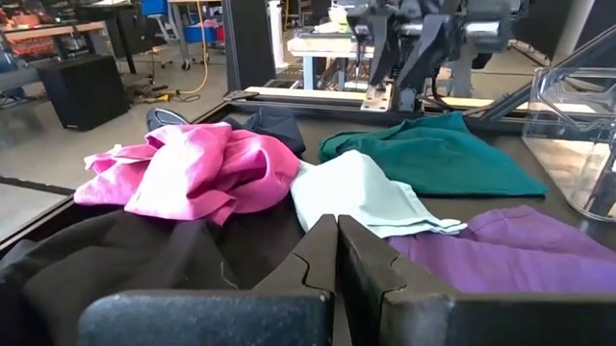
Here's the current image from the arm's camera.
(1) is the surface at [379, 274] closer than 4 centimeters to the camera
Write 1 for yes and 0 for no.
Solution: 0
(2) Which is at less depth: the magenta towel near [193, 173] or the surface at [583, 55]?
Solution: the magenta towel near [193, 173]
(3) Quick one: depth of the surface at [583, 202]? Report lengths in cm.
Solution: 34.4 centimeters
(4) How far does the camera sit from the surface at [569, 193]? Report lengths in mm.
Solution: 369 millimeters
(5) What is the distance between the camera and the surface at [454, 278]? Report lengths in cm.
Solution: 25.4 centimeters
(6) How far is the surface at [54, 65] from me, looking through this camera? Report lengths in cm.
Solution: 291.0 centimeters
